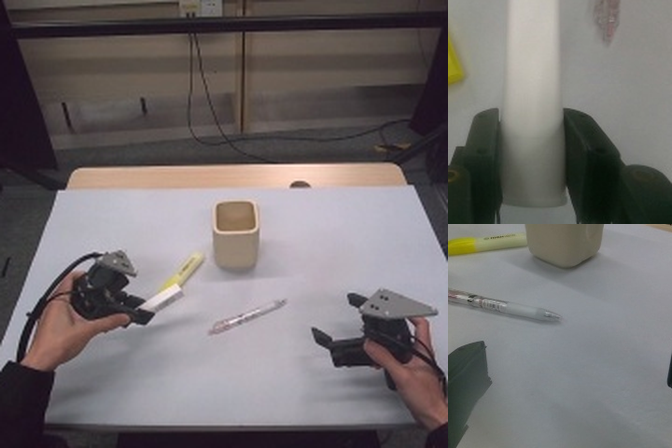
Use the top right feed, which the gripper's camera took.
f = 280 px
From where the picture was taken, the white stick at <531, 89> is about 3.3 inches away.
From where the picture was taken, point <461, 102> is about 6.0 inches away.
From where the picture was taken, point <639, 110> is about 7.4 inches away.
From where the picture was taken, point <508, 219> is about 5.7 inches away.
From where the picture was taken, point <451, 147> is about 5.7 inches away.
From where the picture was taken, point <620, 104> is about 7.3 inches away.
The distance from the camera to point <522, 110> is 3.3 inches.
